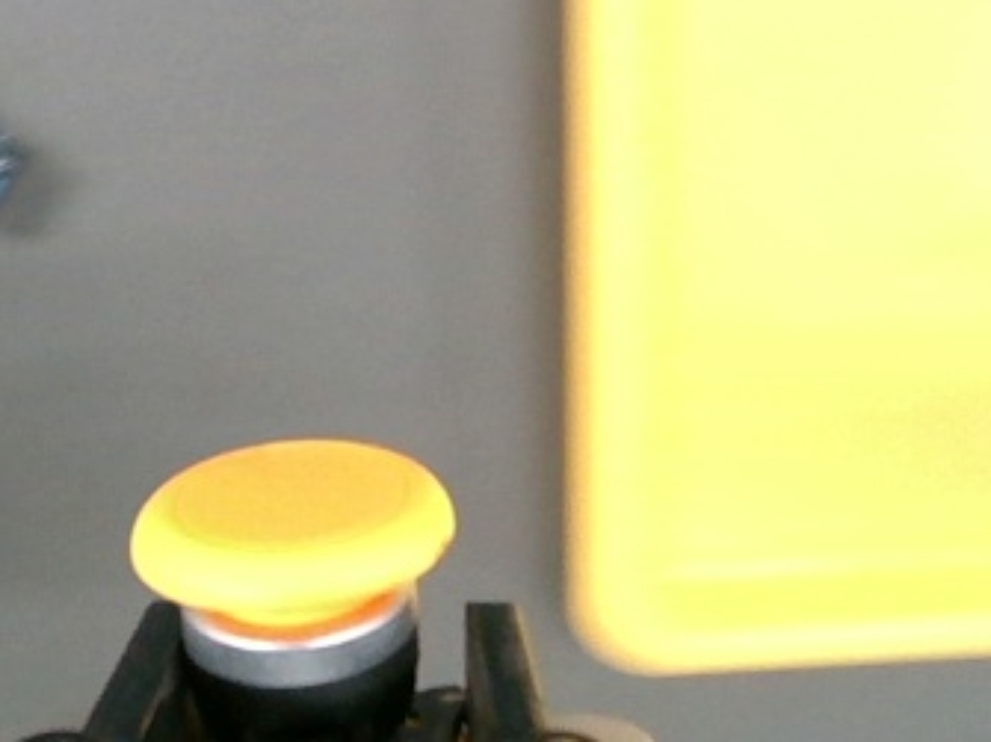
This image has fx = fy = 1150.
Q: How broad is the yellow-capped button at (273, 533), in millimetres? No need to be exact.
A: 38 mm
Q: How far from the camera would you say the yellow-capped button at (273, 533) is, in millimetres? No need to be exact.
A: 133 mm
